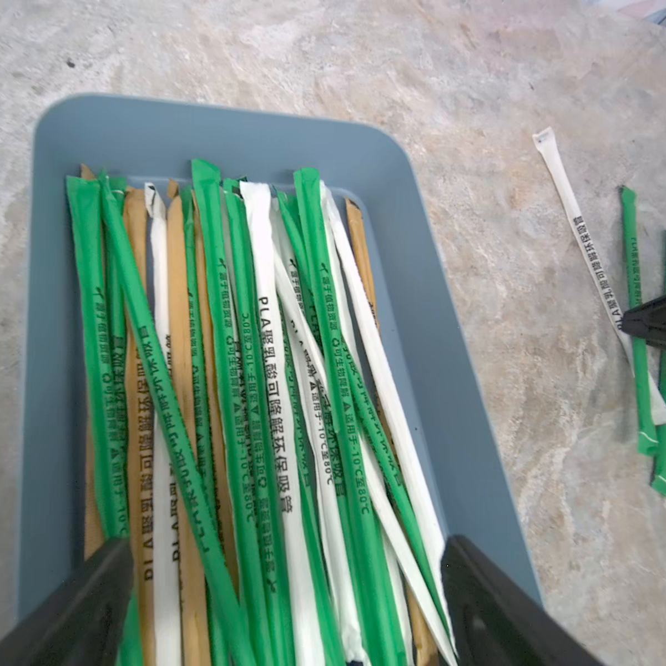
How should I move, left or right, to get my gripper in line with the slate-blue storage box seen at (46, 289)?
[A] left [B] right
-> [A] left
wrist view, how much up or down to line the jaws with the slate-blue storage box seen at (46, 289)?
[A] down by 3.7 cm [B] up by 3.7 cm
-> [B] up by 3.7 cm
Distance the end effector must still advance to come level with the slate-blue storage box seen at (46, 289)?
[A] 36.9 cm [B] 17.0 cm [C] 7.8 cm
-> [C] 7.8 cm
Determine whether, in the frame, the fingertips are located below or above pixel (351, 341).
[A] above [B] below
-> [B] below
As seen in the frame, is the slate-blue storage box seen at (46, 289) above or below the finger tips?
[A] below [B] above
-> [B] above
